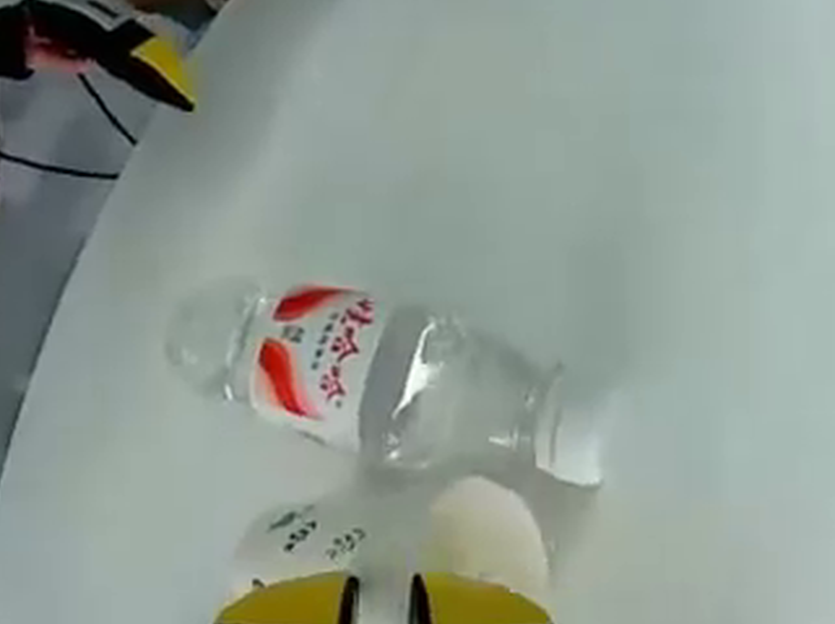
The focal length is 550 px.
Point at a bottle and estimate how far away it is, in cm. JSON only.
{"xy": [409, 388], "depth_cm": 15.4}
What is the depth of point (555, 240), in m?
0.199
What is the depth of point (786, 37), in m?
0.162
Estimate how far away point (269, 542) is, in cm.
14.5
